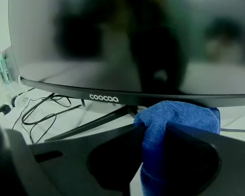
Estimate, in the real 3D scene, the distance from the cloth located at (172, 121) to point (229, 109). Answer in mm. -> About 230 mm
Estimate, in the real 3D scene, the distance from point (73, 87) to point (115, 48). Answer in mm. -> About 98 mm
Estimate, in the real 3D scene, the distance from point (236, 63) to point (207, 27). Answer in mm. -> About 56 mm
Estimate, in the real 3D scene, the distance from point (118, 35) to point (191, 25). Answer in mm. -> About 78 mm
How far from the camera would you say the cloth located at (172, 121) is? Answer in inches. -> About 4 in
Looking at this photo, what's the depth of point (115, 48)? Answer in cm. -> About 10 cm
